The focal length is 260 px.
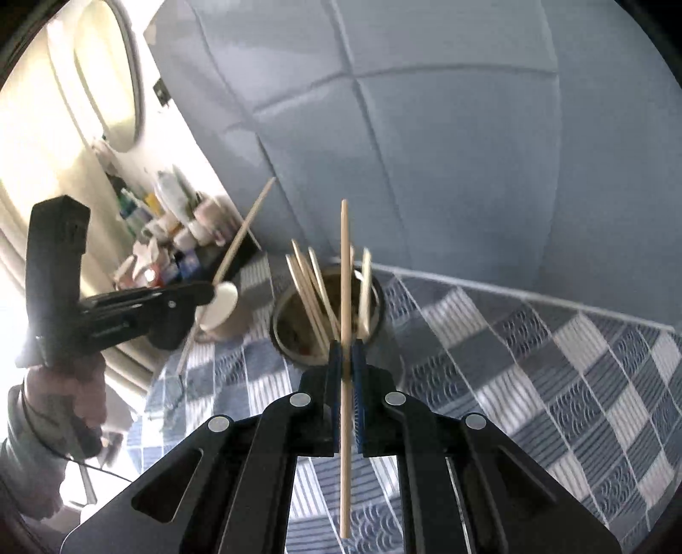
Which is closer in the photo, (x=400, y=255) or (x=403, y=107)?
(x=403, y=107)

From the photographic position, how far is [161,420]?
36.9cm

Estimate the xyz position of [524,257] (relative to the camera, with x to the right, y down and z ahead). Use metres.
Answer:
(0.240, -0.033, 0.280)

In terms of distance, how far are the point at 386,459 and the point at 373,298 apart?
0.197 meters

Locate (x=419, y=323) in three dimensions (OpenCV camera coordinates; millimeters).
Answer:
(115, 58, 366)

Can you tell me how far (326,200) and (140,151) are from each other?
666mm

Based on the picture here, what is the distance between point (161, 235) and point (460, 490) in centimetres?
92.7

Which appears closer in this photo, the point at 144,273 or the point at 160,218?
the point at 144,273

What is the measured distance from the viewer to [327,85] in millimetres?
234

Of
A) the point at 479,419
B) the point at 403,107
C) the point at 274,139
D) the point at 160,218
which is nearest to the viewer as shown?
the point at 479,419

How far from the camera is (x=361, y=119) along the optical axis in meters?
0.253

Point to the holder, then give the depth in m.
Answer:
(286, 337), 0.238 m

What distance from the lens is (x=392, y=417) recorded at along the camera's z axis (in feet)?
0.246

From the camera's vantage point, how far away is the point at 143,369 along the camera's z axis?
0.850 m

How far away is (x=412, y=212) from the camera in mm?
328

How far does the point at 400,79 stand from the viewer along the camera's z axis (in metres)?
0.195

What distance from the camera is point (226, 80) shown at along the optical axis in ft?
0.901

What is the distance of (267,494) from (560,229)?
0.340 m
